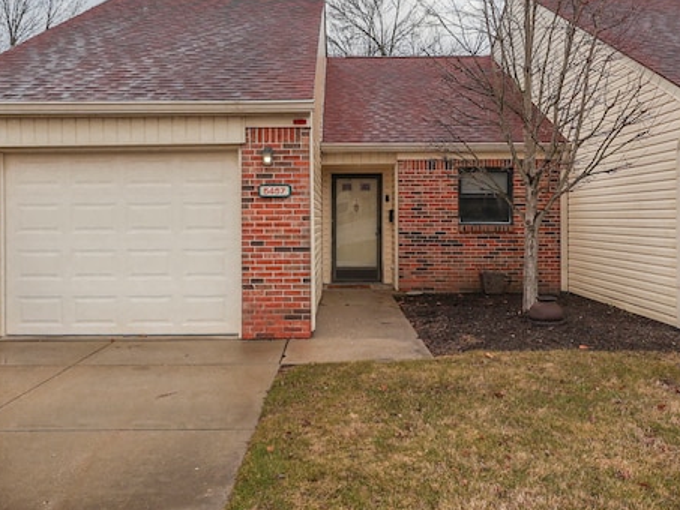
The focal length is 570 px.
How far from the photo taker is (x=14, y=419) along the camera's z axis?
444 centimetres

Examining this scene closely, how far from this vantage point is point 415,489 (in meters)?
3.29

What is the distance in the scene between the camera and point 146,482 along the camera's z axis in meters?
3.42

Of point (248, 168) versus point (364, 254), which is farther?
point (364, 254)

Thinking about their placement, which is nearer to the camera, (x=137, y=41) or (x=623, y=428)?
(x=623, y=428)

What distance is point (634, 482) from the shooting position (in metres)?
3.43

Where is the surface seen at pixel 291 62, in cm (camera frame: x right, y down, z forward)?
(-70, -279, 804)

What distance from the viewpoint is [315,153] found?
8.67m

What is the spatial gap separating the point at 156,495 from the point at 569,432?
9.18 ft

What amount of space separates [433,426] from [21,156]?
242 inches

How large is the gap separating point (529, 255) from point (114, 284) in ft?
18.4

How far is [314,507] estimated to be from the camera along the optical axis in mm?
3089

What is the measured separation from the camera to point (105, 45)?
29.0 feet

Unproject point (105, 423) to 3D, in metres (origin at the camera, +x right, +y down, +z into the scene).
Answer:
(-1.80, 1.29, 4.38)

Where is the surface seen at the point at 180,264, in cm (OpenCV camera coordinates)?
(-205, 12, 724)

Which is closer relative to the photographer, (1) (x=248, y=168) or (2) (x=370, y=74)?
(1) (x=248, y=168)

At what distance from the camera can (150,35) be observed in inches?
370

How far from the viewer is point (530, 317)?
7632mm

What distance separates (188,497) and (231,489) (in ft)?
0.80

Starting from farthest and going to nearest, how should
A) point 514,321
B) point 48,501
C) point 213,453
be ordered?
point 514,321 > point 213,453 > point 48,501

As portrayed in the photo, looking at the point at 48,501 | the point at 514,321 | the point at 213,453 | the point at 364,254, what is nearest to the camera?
the point at 48,501

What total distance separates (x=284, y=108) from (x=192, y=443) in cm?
417

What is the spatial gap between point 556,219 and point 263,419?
311 inches
